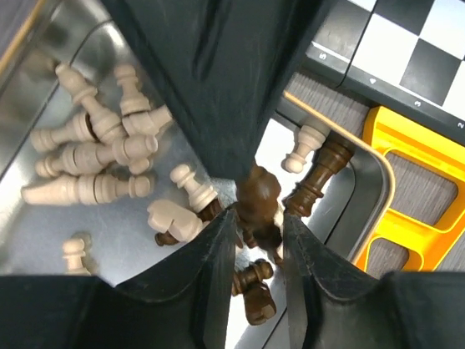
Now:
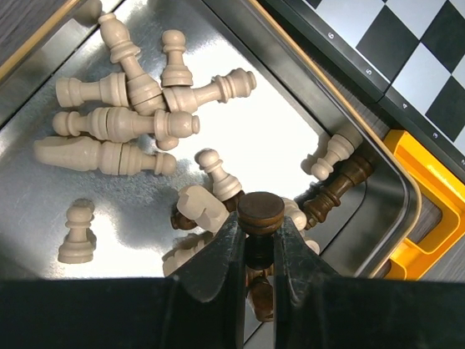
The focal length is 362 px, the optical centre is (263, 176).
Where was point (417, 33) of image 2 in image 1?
[367, 5]
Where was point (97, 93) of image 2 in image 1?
[65, 134]
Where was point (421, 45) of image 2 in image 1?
[374, 16]
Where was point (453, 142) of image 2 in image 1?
[442, 106]
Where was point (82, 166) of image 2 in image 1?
[63, 201]
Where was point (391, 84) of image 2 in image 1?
[351, 63]
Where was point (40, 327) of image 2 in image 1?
on the gripper
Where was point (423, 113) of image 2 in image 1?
[397, 84]
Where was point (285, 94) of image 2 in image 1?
hidden
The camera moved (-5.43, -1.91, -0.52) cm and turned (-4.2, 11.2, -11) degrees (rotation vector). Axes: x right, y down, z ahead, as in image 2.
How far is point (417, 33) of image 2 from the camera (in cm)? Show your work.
Match in image 1: (367, 5)
Lens distortion: small
Corrected for the turn = (367, 5) rotated by (4.2, -11.2, 11) degrees = (329, -4)
Shift in x = 329 - 417 = -88 px
Pixels from centre = 329 - 263 = 66 px
Depth = (focal length × move right - pixels from centre × move ahead) / shift = (362 × (-5.43) - 66 × (-0.52)) / (-88) = (-1965.66 - (-34.32)) / (-88) = -1931.34 / (-88) = 21.9 cm
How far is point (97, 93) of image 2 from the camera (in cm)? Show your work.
Match in image 1: (65, 134)
Lens distortion: small
Corrected for the turn = (65, 134) rotated by (4.2, -11.2, 11) degrees = (-26, 48)
Shift in x = -26 - 97 = -123 px
Pixels from centre = -26 - 263 = -289 px
Depth = (focal length × move right - pixels from centre × move ahead) / shift = (362 × (-5.43) - (-289) × (-0.52)) / (-123) = (-1965.66 - 150.28) / (-123) = -2115.94 / (-123) = 17.2 cm
